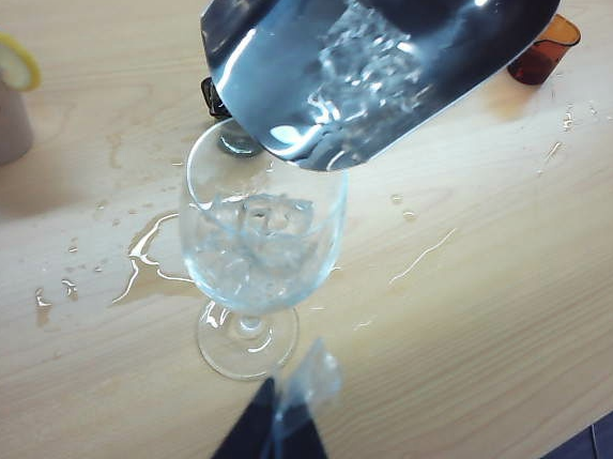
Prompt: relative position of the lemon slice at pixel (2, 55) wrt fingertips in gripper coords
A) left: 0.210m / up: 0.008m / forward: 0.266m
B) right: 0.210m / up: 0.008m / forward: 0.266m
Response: A

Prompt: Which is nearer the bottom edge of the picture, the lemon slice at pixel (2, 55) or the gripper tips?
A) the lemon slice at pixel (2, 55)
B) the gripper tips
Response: B

